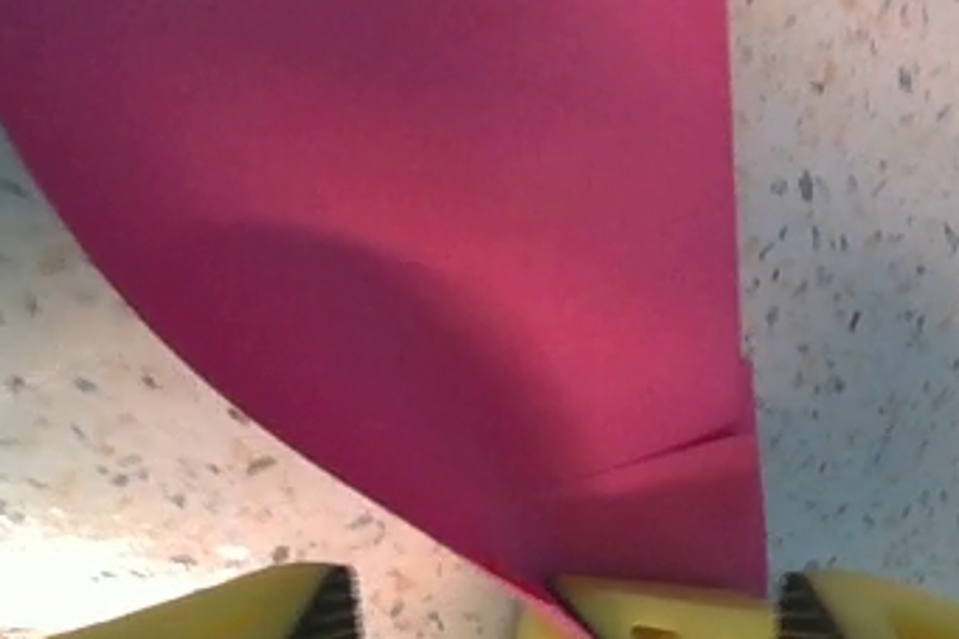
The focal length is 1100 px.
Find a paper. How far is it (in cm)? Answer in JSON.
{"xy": [350, 60], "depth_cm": 12.6}
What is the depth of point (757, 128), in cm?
16.8
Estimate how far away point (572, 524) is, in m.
0.16
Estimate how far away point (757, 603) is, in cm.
15.9
